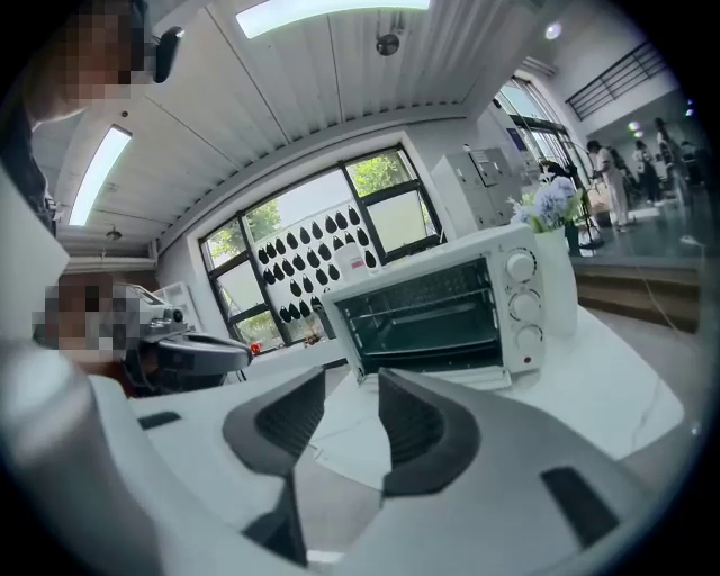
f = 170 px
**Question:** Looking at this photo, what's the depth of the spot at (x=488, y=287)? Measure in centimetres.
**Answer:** About 24 cm

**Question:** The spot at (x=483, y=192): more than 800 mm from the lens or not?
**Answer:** Yep

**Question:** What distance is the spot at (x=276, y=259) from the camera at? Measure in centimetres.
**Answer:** About 232 cm

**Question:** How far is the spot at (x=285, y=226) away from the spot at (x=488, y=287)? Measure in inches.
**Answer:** About 99 in

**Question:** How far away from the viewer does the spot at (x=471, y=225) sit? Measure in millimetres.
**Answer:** About 1502 mm

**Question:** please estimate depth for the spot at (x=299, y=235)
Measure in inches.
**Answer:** About 90 in

